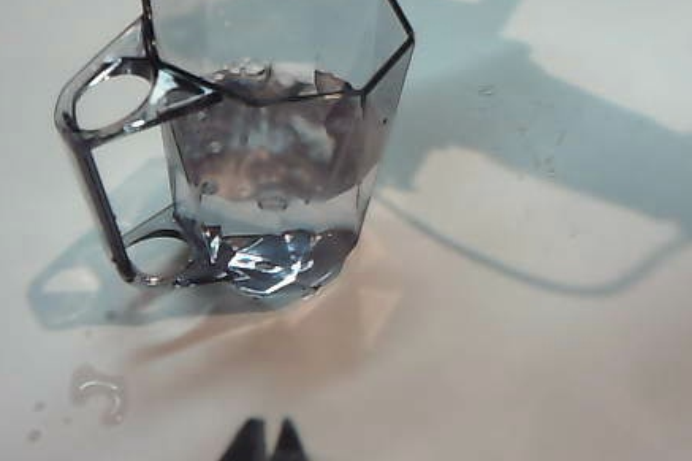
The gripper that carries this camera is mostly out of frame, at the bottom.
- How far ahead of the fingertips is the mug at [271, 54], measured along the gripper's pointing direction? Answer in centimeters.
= 17.8
